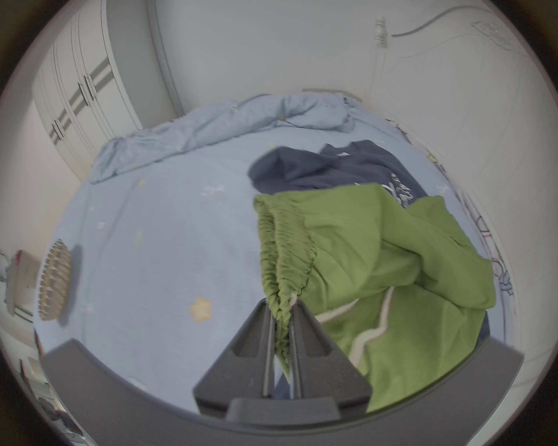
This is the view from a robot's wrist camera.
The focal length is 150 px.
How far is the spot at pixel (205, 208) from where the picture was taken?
0.283 meters.

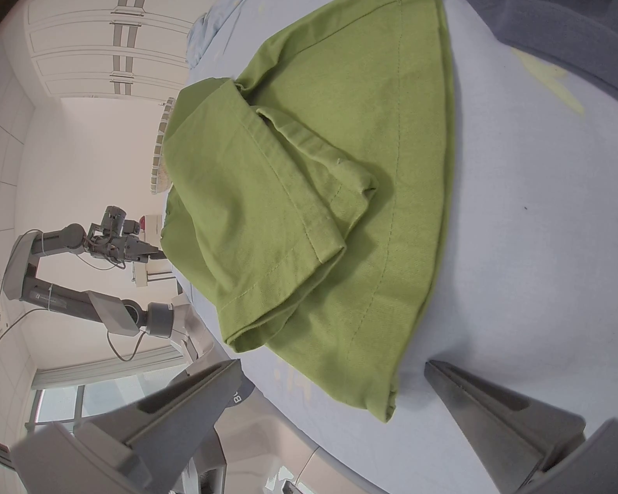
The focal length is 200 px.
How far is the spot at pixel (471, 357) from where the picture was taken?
0.054 meters.

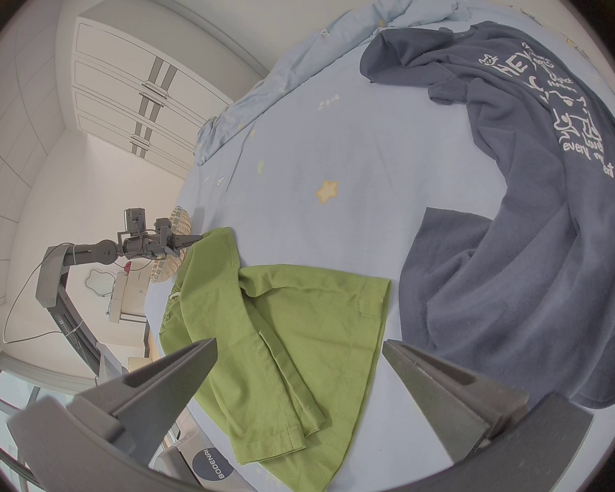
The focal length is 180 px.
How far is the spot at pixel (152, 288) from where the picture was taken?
0.772 meters.

